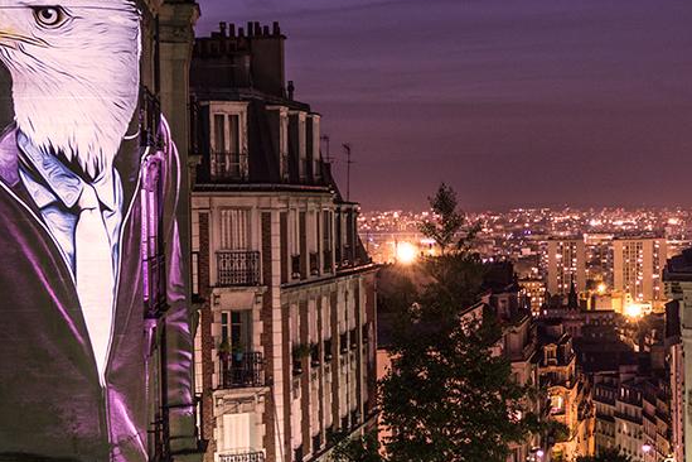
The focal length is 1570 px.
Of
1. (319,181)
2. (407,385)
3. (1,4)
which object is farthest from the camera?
(319,181)

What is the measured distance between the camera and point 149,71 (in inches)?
1266

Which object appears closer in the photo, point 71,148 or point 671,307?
point 71,148

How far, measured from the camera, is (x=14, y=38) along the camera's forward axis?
28.7 m

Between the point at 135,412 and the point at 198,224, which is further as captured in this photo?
the point at 198,224

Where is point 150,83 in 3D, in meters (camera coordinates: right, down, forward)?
(-4.00, -3.01, 32.58)

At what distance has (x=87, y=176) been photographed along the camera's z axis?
29.5 meters

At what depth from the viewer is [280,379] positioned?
176 ft

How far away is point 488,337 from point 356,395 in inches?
714

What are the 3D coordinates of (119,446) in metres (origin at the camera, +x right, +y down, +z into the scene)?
(-4.28, 4.06, 29.72)

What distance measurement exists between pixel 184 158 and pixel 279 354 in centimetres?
1735

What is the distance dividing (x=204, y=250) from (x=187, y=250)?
43.8 ft

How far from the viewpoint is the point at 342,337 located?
63521mm

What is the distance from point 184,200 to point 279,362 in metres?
16.8

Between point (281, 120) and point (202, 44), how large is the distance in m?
4.26

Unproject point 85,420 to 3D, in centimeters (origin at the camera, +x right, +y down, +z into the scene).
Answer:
(-488, 355, 2950)

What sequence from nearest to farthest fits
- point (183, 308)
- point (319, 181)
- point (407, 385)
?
point (183, 308), point (407, 385), point (319, 181)

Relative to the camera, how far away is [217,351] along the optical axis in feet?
169

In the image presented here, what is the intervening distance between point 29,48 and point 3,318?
496 cm

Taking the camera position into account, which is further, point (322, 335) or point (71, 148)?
point (322, 335)

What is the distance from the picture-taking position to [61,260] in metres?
29.6

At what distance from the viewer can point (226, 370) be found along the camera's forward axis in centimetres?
5200

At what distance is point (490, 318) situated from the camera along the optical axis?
50423 mm
